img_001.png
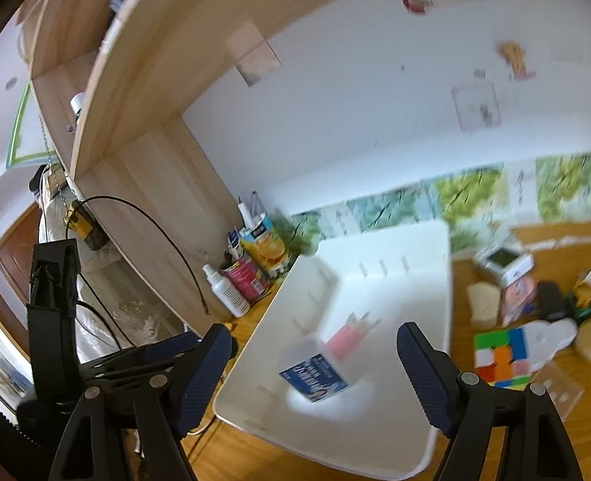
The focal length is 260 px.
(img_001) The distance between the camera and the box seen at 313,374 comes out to 0.287 meters.
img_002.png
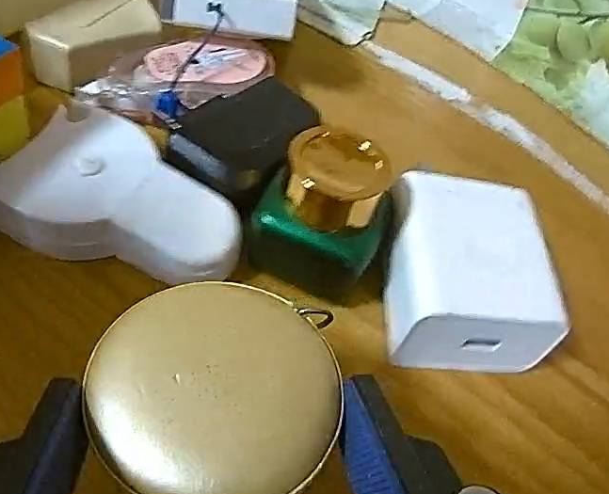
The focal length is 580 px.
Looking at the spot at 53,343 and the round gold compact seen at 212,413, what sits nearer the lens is the round gold compact seen at 212,413.
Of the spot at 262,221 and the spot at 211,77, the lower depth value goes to the spot at 262,221.
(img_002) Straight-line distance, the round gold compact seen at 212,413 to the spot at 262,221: 0.066 meters.
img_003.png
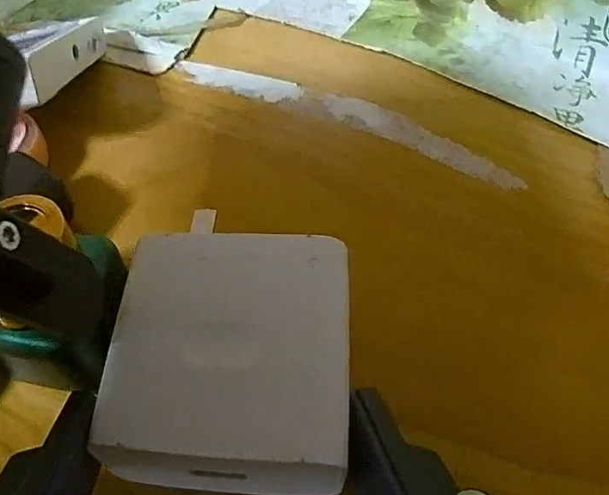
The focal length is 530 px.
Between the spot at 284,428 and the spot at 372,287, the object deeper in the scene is the spot at 372,287.
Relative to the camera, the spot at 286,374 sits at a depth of 0.106 meters.
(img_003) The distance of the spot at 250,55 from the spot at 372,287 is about 0.138 meters.
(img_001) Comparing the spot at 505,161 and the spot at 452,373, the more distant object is the spot at 505,161.
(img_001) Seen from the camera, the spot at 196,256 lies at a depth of 0.579 meters.
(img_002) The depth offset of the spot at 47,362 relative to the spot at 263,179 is -0.027 meters.
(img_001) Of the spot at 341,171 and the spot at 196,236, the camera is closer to the spot at 341,171.
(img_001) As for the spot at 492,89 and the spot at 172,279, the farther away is the spot at 172,279.
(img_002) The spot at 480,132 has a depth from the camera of 0.262 meters.
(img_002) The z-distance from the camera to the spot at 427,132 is 0.253 meters.
